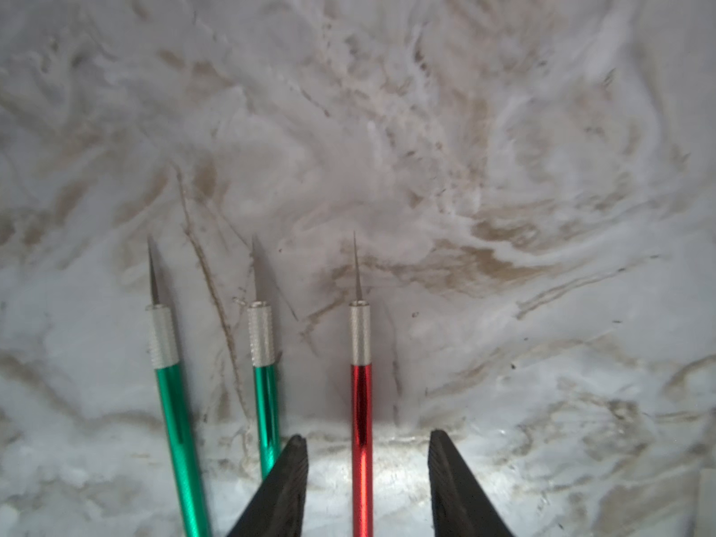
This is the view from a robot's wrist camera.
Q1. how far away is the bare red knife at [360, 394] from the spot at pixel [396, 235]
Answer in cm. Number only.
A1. 5.5

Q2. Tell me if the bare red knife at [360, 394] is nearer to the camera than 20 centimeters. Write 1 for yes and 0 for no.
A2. 1

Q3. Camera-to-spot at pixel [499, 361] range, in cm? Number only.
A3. 11.0

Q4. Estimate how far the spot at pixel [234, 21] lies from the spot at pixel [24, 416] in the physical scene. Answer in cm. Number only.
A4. 16.0

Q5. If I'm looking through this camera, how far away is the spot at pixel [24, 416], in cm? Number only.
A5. 11.8

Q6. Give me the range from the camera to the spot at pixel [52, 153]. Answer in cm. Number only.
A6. 11.3

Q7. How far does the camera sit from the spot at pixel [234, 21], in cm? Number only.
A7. 10.9

